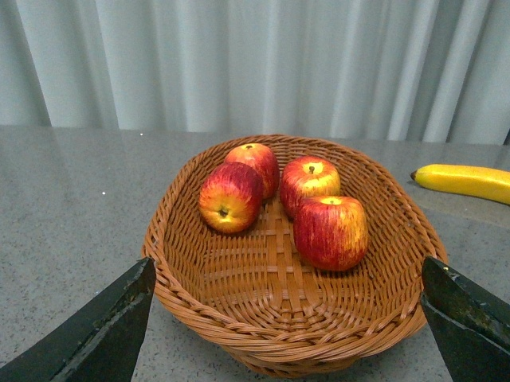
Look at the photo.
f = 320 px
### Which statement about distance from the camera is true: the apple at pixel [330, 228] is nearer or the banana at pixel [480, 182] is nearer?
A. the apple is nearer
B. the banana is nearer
A

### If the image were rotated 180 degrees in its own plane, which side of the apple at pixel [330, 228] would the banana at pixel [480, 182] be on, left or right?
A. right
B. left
B

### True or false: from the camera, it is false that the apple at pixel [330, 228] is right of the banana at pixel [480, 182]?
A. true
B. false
A

